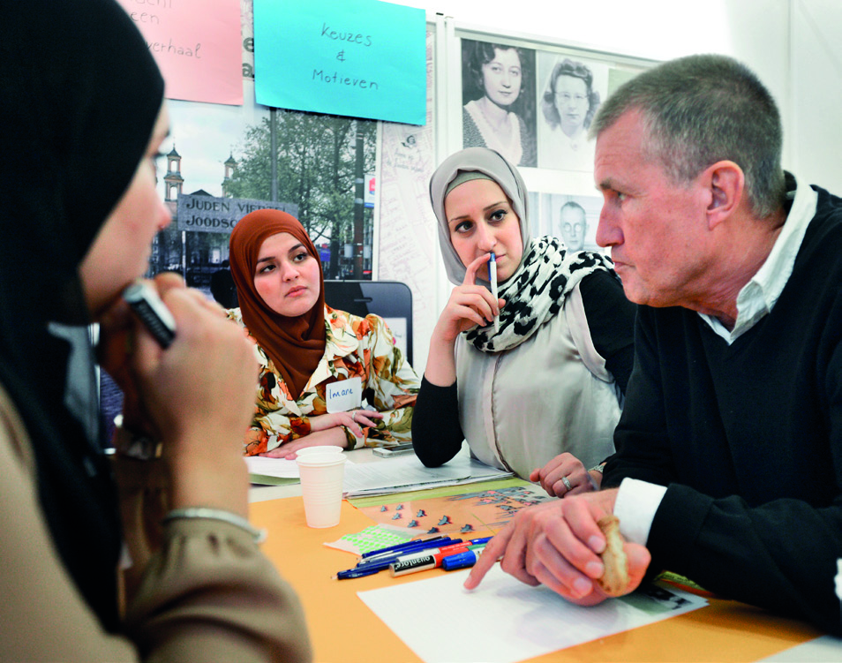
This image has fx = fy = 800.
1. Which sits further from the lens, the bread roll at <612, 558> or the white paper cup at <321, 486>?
the white paper cup
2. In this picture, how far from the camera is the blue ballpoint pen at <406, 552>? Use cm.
approximately 79.7 cm
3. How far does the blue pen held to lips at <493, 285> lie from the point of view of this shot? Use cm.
approximately 130.2 cm
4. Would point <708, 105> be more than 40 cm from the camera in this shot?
yes
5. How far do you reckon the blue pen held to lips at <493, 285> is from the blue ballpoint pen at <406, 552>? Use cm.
approximately 60.0 cm
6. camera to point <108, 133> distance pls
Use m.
approximately 0.510 m
